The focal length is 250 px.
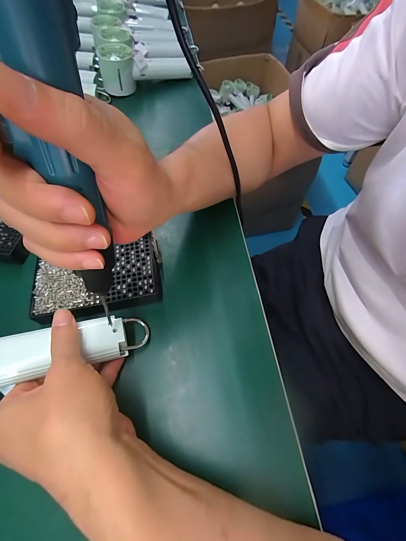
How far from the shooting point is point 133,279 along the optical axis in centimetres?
28.4

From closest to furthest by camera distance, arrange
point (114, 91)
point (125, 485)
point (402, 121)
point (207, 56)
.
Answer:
point (125, 485)
point (402, 121)
point (114, 91)
point (207, 56)

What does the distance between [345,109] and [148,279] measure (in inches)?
10.35

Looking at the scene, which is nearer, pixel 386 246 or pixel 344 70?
pixel 344 70

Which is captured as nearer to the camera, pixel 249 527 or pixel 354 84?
pixel 249 527

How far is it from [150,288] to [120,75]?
16.60 inches

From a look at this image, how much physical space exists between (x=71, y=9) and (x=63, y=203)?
0.262 feet

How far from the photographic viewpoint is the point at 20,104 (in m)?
0.09

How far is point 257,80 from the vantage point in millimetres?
1219

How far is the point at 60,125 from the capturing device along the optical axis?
9.6 cm

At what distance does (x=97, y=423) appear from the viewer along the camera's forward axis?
163 millimetres

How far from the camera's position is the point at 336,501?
0.79 metres

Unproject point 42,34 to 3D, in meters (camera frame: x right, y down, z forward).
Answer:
(-0.066, -0.097, 0.098)

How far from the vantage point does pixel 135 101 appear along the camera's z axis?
46.5cm

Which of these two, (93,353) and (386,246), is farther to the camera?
(386,246)

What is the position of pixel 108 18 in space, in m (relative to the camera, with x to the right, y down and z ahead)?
(-0.200, -0.531, 0.501)

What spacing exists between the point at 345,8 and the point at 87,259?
6.706ft

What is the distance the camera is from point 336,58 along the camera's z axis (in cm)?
23.3

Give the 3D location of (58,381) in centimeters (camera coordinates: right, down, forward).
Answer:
(-9.6, 7.3, 16.9)

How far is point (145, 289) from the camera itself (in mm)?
278

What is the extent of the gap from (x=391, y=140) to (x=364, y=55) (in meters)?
0.08

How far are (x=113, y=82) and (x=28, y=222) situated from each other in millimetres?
463

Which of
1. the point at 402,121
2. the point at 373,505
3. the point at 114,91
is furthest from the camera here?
the point at 373,505
